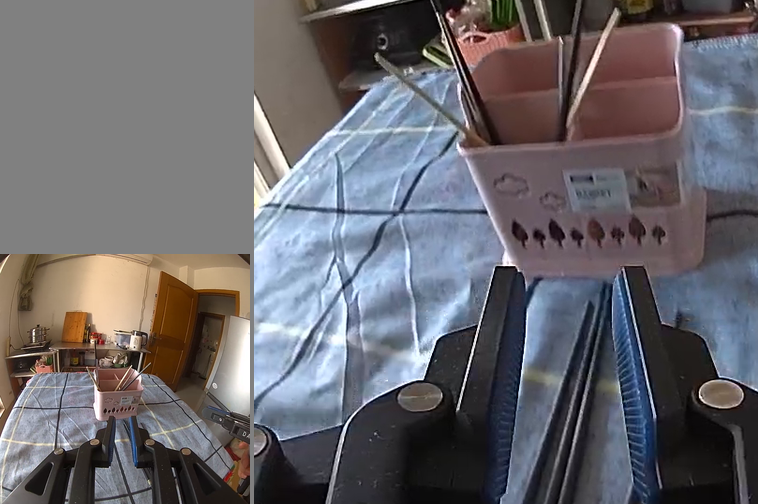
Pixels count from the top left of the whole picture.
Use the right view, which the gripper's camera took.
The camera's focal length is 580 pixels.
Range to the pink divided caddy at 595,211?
The pink divided caddy at 595,211 sits about 14.6 inches away.
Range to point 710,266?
Point 710,266 sits about 14.6 inches away.
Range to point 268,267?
Point 268,267 sits about 20.7 inches away.
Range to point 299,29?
Point 299,29 sits about 61.7 inches away.
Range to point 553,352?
Point 553,352 sits about 14.2 inches away.
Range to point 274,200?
Point 274,200 sits about 24.6 inches away.
